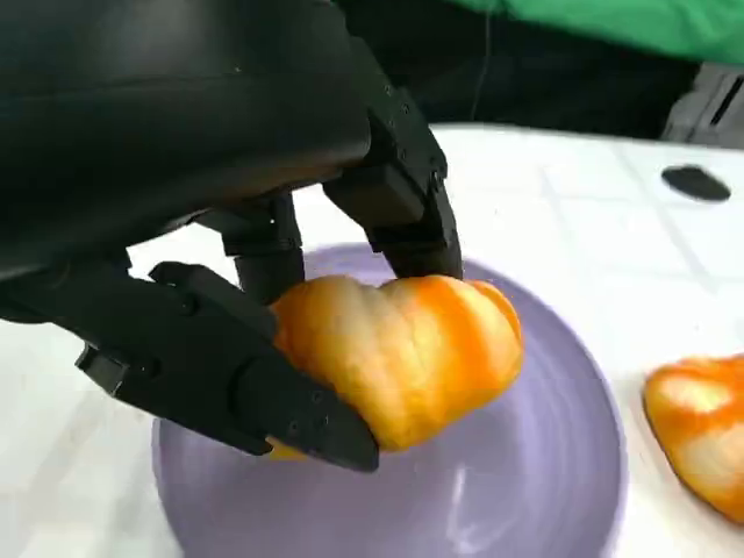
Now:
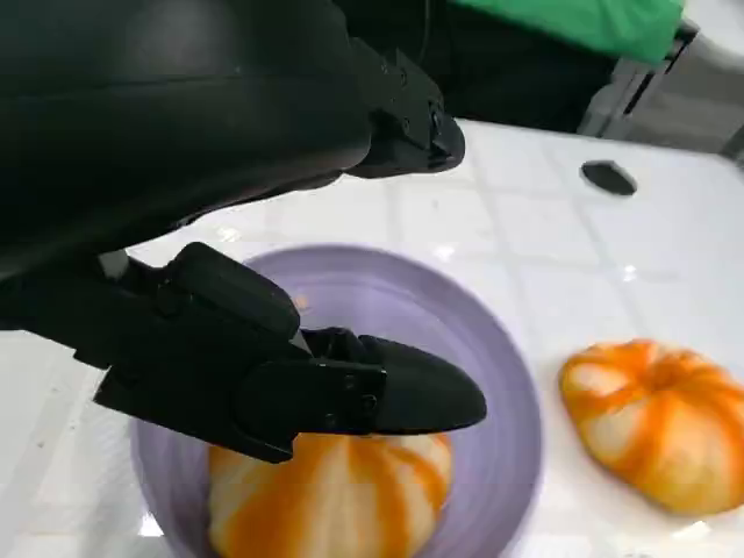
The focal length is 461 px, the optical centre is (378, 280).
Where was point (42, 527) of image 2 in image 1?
[60, 519]
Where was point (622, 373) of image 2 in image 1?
[724, 387]
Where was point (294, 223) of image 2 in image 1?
[344, 228]
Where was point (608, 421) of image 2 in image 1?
[711, 445]
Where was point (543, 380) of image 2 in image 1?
[622, 396]
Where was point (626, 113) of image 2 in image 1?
[713, 123]
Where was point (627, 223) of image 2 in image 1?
[720, 229]
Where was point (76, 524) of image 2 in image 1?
[93, 520]
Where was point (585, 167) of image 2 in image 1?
[667, 172]
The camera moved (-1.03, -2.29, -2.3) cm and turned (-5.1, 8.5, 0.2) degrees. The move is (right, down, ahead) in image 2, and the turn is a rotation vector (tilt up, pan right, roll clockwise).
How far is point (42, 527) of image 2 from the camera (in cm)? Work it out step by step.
In image 1: (60, 519)
Lens distortion: small
Corrected for the turn = (60, 519) rotated by (5.1, -8.5, -0.2) degrees = (-34, 496)
Shift in x = -34 - 42 = -76 px
Pixels from centre = -34 - 378 = -412 px
Depth = (focal length * move right - pixels from centre * move ahead) / shift = (461 * (-1.03) - (-412) * (-2.3)) / (-76) = (-474.83 - 947.6) / (-76) = -1422.43 / (-76) = 18.7 cm
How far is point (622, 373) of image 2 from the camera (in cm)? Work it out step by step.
In image 1: (724, 387)
Lens distortion: small
Corrected for the turn = (724, 387) rotated by (5.1, -8.5, -0.2) degrees = (623, 336)
Shift in y = 336 - 373 = -37 px
Pixels from centre = 336 - 280 = 56 px
Depth = (focal length * move down - pixels from centre * move ahead) / shift = (461 * (-2.29) - 56 * (-2.3)) / (-37) = (-1055.69 - (-128.8)) / (-37) = -926.89 / (-37) = 25.1 cm
